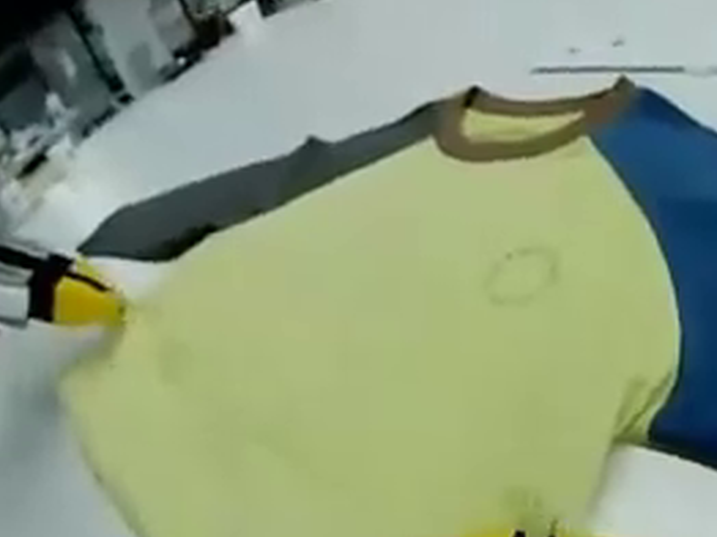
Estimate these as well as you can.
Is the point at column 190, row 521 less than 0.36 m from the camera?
Yes.
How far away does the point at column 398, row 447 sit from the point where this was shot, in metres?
0.191 m, roughly.
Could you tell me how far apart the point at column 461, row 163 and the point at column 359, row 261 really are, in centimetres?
It comes to 8.7 cm.
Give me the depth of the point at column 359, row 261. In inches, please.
Depth: 11.6 in.
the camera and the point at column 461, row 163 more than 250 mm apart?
Yes.
